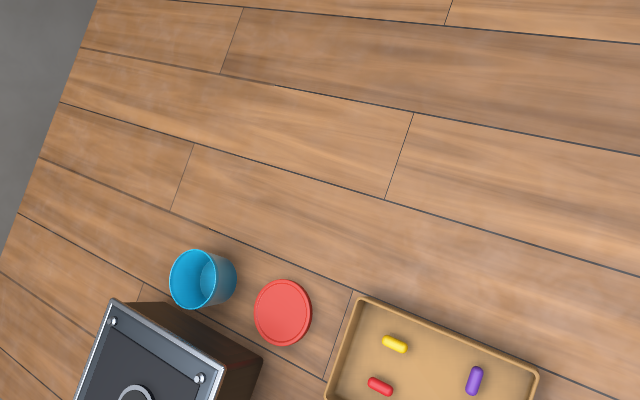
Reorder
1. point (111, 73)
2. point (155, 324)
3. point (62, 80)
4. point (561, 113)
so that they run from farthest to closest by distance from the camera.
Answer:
point (62, 80) → point (111, 73) → point (155, 324) → point (561, 113)

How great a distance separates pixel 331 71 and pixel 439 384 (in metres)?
0.468

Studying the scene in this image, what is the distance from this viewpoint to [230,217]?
71.9 centimetres

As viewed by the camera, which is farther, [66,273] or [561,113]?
[66,273]

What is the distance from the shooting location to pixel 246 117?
744mm

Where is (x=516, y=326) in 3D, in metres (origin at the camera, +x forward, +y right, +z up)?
(0.514, 0.228, -0.147)

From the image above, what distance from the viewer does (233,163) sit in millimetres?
737

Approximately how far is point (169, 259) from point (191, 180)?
14.1cm

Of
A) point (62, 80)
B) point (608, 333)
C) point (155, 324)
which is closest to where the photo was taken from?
point (608, 333)

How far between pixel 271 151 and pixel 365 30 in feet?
0.775

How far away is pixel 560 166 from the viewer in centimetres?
52.5

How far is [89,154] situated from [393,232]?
66.0cm

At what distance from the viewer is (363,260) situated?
60.8 cm

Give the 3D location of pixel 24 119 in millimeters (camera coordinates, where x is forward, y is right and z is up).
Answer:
(1911, -1279, 348)

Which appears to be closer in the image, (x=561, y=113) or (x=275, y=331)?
(x=561, y=113)

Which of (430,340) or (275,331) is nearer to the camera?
(430,340)

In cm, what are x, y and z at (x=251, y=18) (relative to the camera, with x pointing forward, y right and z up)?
(78.1, -12.1, 32.1)

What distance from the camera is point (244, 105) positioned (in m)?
0.750

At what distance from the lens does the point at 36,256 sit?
0.912 meters

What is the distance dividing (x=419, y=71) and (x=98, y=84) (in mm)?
683

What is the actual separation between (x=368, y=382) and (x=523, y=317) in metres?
0.203

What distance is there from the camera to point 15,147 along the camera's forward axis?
1.912 metres

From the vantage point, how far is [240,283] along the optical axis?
68.7cm
